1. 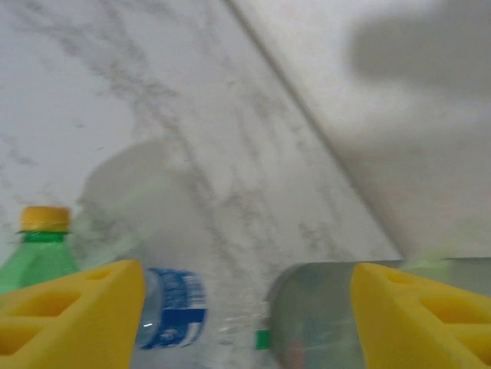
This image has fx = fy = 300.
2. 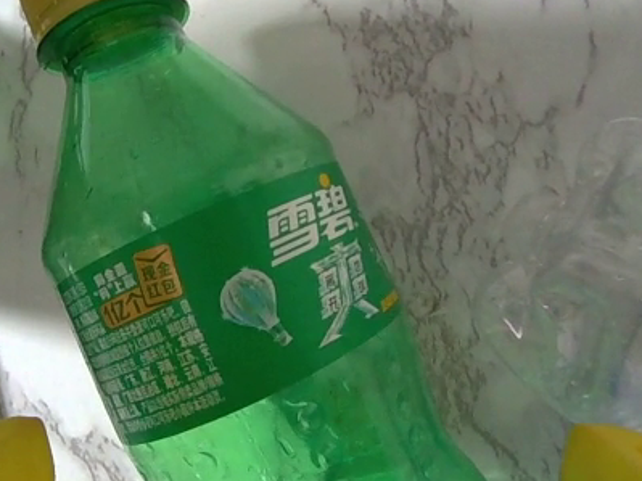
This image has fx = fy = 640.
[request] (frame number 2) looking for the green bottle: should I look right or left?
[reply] Left
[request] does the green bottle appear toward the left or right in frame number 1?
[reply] Left
